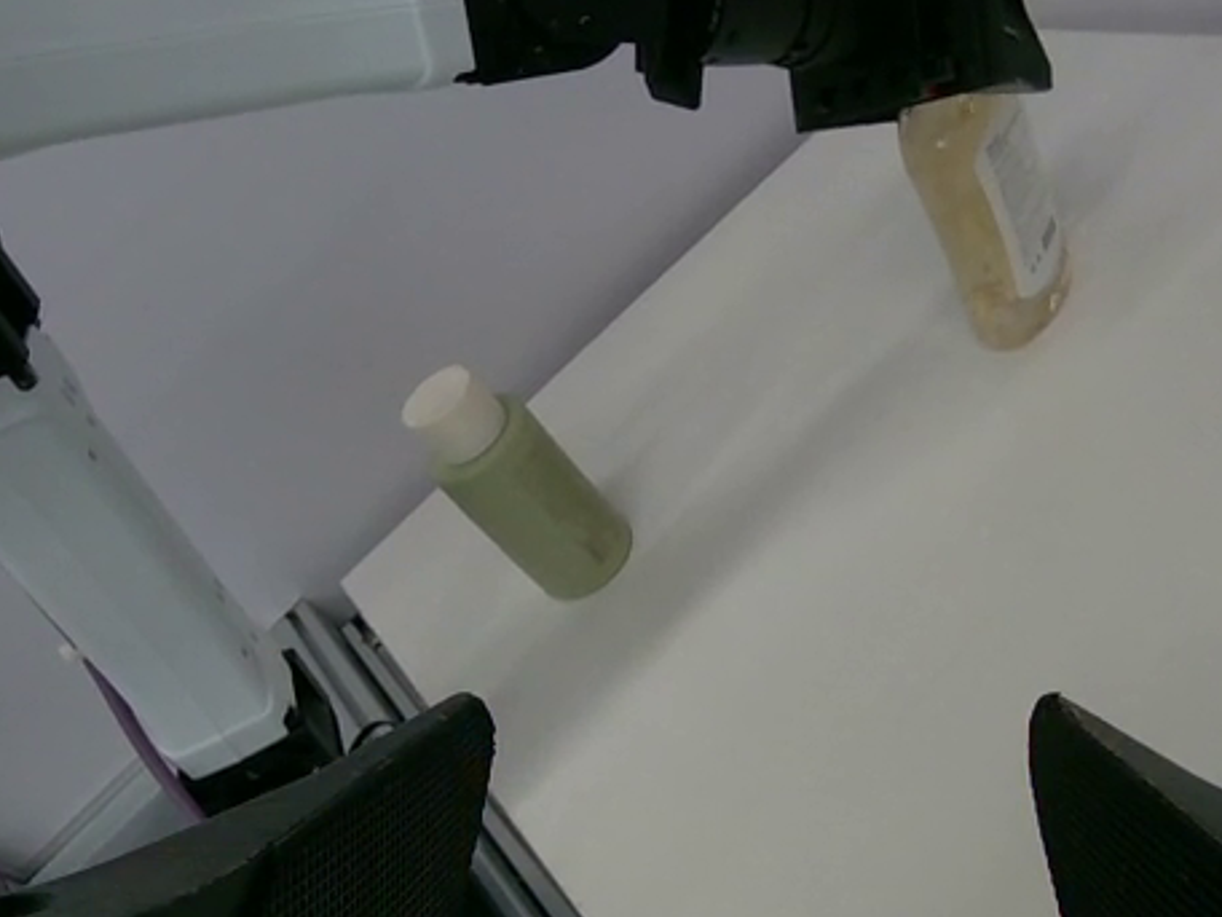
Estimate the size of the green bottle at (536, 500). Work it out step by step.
Physical size ≈ 16.4 cm
Opposite edges: (420, 384), (613, 577)
Size in the image = √((613 - 420)² + (577 - 384)²) = 273 px
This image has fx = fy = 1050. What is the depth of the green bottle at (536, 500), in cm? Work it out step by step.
Distance = focal length · physical size / size in the image = 1050 · 16.4 / 273 = 63.1 cm
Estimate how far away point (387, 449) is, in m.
0.824
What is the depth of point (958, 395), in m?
0.623
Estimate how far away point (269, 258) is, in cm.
71.6
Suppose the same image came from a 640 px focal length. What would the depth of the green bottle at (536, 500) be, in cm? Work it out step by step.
Distance = focal length · physical size / size in the image = 640 · 16.4 / 273 = 38.4 cm
